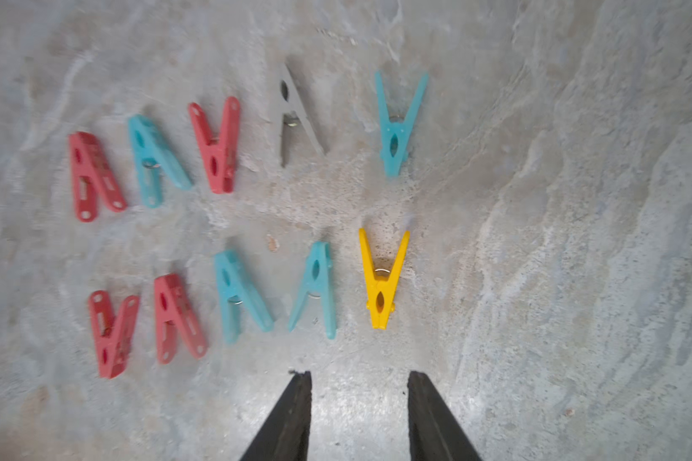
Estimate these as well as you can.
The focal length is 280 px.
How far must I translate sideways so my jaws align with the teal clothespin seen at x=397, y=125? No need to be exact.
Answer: 20 mm to the right
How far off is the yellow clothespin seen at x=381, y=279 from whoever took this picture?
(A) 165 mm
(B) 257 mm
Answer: A
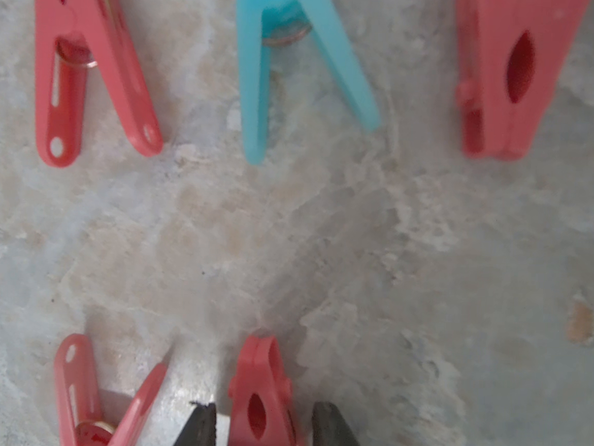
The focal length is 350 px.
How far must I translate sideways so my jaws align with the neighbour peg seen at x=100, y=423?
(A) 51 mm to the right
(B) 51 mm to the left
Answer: B
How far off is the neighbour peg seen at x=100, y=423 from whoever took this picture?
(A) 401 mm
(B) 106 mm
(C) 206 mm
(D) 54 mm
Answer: B
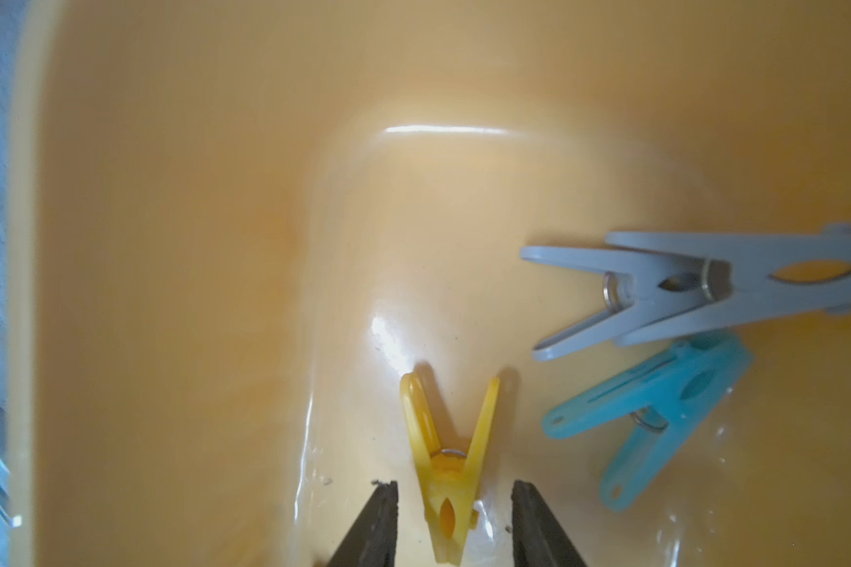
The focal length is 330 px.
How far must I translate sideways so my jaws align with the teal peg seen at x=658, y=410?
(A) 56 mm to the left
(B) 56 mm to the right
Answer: B
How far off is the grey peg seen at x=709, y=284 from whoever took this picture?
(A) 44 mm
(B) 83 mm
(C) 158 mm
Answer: B
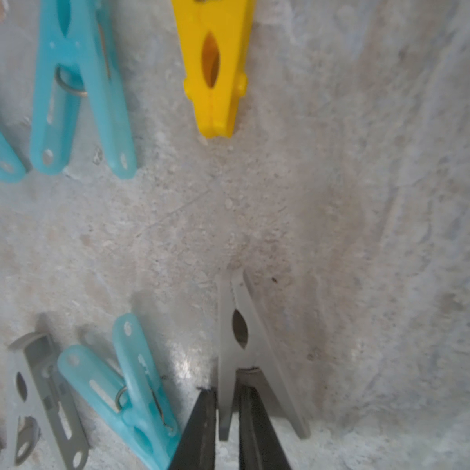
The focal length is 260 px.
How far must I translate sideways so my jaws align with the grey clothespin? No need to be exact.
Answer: 4 mm to the right
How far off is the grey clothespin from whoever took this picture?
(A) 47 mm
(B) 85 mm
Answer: B
